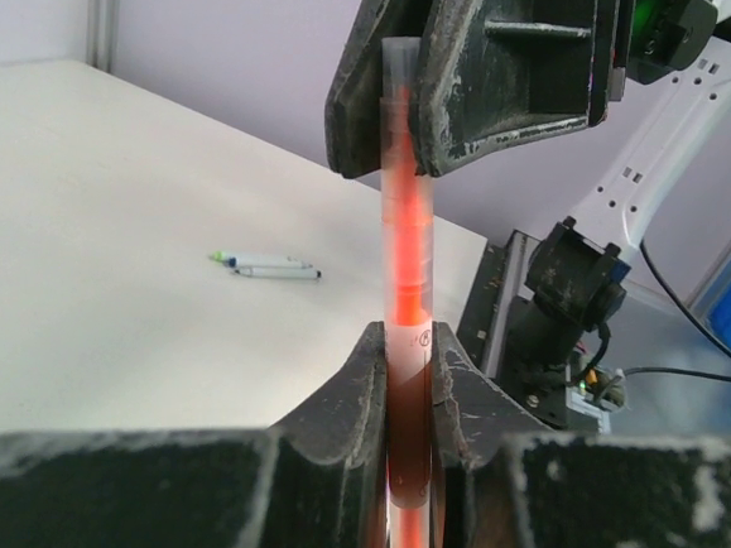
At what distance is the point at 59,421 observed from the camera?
364 millimetres

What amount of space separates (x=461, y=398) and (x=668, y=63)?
9.22 inches

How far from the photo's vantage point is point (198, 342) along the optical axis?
454 millimetres

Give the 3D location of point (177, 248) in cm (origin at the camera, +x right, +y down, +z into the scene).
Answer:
(-18.3, -2.6, 55.2)

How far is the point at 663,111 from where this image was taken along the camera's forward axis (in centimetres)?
44.3

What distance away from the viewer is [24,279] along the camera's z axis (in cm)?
45.9

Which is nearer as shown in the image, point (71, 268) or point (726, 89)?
point (726, 89)

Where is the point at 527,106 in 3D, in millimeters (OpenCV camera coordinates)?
(44, -45, 143)

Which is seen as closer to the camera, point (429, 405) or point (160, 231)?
point (429, 405)

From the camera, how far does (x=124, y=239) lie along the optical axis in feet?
1.773

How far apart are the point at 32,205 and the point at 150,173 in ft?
0.468

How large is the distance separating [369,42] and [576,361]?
54.0 centimetres

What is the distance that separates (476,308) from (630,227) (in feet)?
0.692

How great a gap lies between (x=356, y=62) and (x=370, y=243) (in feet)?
1.892

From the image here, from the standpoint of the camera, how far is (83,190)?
1.940ft

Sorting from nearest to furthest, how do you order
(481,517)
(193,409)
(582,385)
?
(481,517), (193,409), (582,385)

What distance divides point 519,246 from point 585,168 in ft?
0.487

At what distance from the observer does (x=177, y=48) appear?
0.876m

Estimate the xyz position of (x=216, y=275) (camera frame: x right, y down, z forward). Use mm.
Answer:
(-141, 2, 535)

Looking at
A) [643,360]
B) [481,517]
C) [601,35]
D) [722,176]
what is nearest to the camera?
[481,517]

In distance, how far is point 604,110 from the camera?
0.480 ft

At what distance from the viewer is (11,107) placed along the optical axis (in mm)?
694
